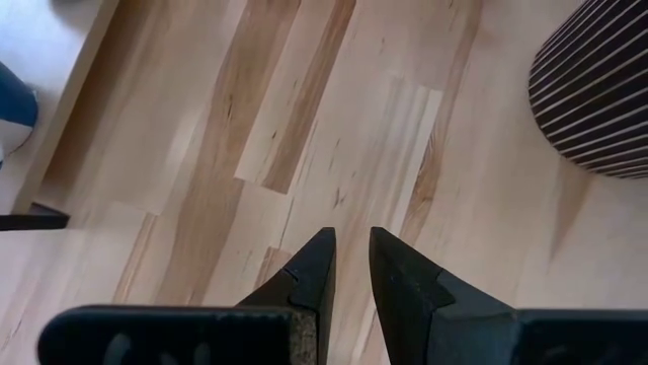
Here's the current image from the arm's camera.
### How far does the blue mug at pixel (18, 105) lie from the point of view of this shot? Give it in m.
I'd say 0.207 m.

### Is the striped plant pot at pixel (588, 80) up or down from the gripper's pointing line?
In the gripper's frame, the vertical direction toward the striped plant pot at pixel (588, 80) is up.

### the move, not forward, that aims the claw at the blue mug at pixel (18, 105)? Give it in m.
The move is 0.207 m to the left and 0.032 m up.

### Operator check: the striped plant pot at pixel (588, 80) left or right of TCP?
Right, judging by the image.

